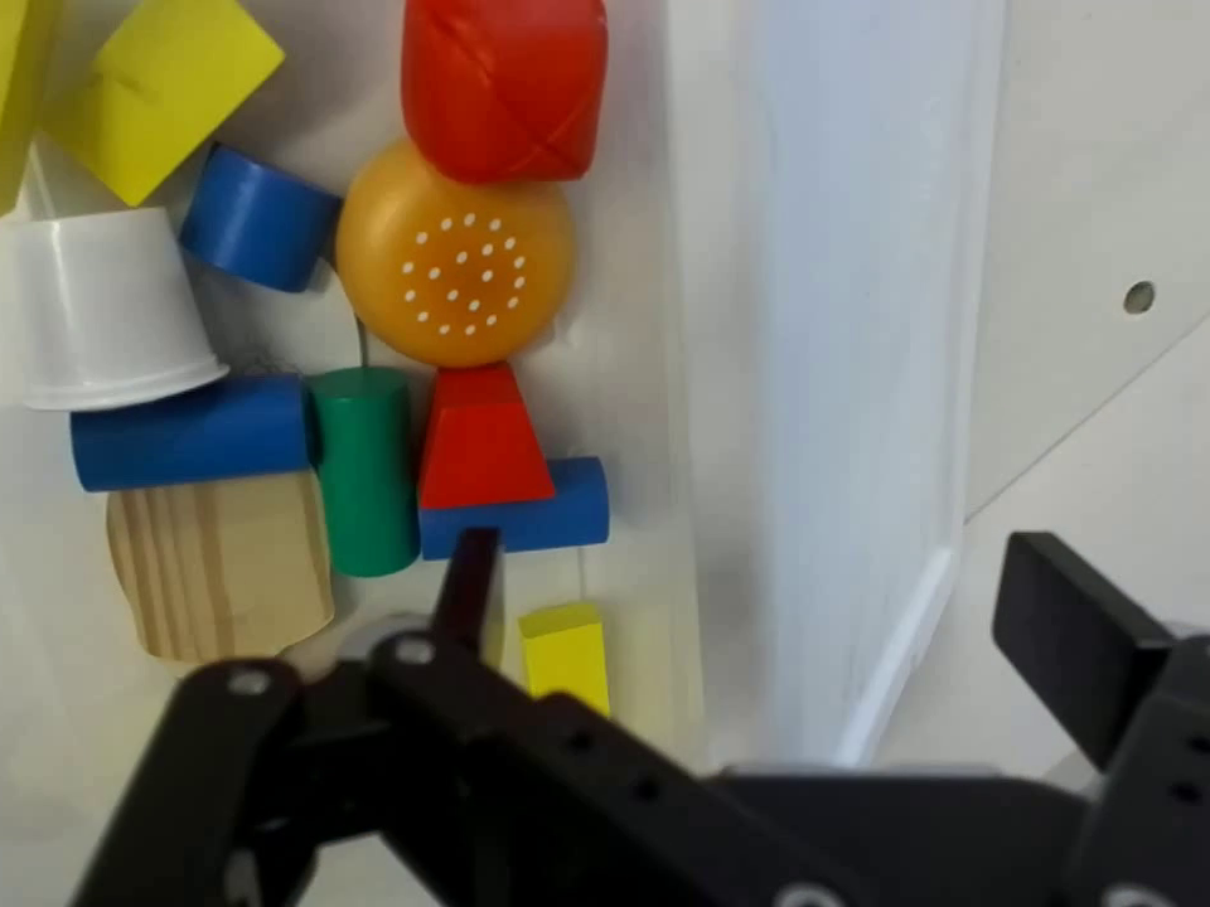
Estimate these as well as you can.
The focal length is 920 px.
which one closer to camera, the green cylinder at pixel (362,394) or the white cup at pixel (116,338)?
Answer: the white cup
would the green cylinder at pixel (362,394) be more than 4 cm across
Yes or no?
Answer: no
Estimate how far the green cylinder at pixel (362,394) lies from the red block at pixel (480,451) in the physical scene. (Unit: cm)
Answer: about 3.9 cm
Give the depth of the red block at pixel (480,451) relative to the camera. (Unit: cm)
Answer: about 26.9 cm
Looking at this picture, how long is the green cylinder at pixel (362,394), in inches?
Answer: about 2.5 in
